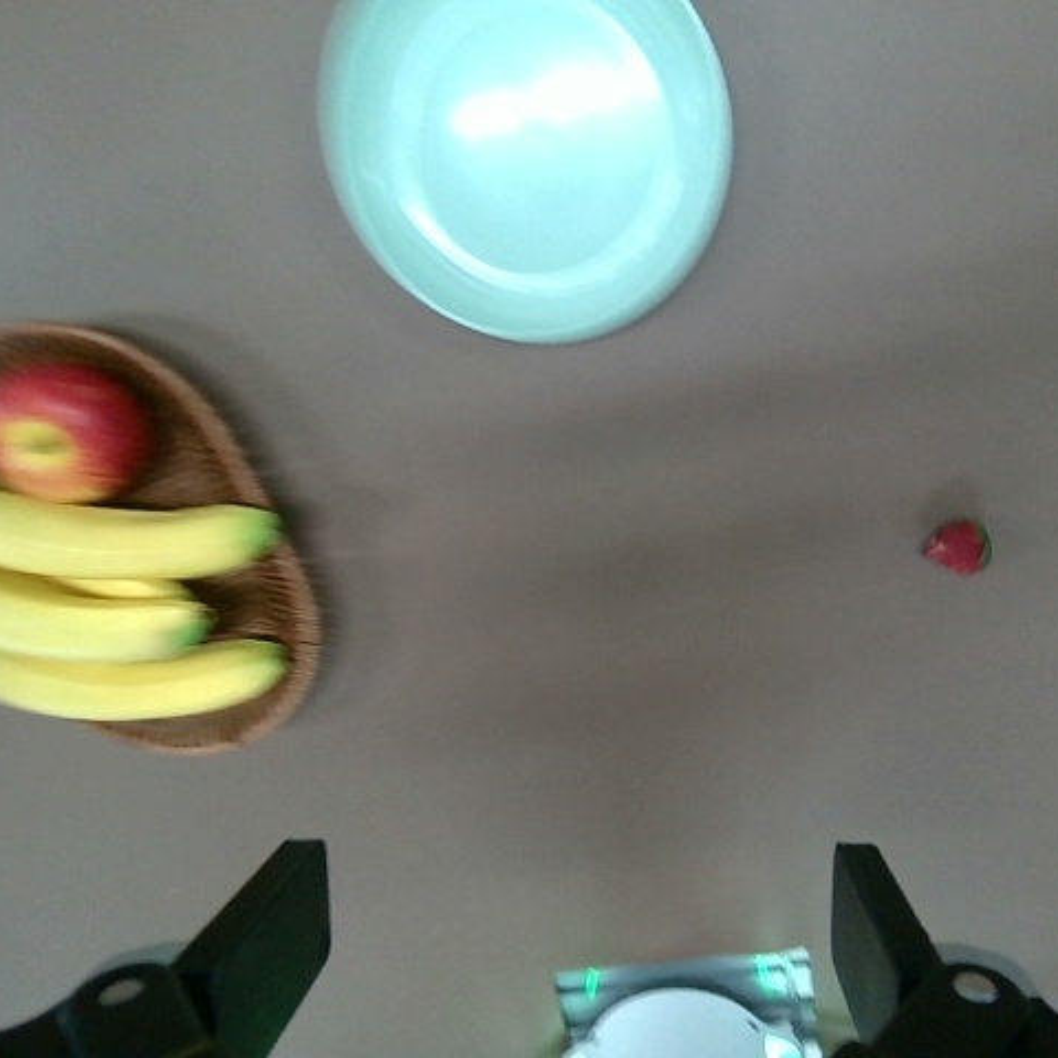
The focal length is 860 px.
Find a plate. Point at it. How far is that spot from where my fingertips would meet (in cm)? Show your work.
Where the fingertips would meet: pixel (583, 861), depth: about 16.4 cm
Plate: pixel (523, 159), depth: about 44.2 cm
Ahead = object depth - fingertip depth = 44.2 - 16.4 = 27.8 cm
Right of the fingertips: about -4.9 cm
Down from the fingertips: about -25.9 cm
Distance = sqrt(ahead^2 + right^2 + down^2) = sqrt(27.8^2 + (-4.9)^2 + (-25.9)^2) = 38.3 cm
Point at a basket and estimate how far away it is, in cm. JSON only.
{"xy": [261, 571], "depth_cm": 51.8}
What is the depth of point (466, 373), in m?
0.486
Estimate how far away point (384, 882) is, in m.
0.622
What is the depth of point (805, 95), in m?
0.431
